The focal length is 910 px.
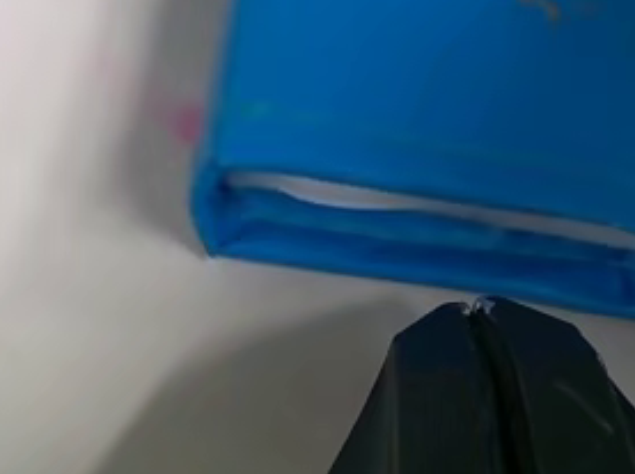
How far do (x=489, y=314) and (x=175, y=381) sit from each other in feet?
0.121

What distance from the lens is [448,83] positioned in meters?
0.106

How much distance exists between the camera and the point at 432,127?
10.1 cm

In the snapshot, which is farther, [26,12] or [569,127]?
[26,12]

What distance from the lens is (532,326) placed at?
0.082 metres

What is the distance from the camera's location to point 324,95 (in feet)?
0.332

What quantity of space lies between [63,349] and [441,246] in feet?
0.151

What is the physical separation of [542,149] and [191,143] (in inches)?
1.82

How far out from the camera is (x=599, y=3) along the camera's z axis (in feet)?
0.403

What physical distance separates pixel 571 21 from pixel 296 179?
46mm

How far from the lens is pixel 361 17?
111 mm

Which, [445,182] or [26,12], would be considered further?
[26,12]

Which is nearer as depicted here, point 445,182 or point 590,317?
point 445,182

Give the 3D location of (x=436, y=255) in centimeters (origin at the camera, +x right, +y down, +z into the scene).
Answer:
(1.5, 0.2, 11.3)

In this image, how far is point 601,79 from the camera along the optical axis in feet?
0.370

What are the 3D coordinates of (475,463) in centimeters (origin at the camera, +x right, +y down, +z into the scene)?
(1.1, 1.6, 6.4)

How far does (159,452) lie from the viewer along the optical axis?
96 mm

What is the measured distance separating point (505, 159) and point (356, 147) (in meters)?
0.017

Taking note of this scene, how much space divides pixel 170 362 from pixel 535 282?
4.6cm

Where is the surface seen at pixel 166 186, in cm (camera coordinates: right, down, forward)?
(-1.9, -0.6, 11.6)

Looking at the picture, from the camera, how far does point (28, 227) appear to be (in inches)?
4.26
